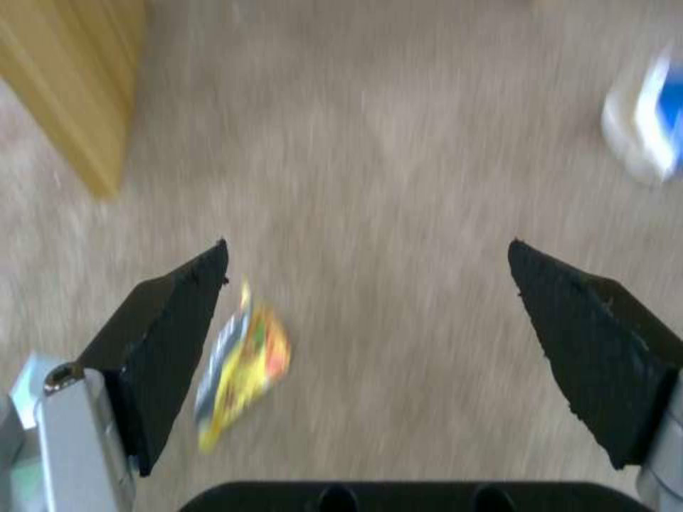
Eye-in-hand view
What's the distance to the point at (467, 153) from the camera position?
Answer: 383 mm.
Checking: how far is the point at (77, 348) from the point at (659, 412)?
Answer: 412 mm.
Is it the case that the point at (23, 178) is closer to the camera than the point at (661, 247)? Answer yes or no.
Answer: No.
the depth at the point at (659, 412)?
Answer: 71 mm.
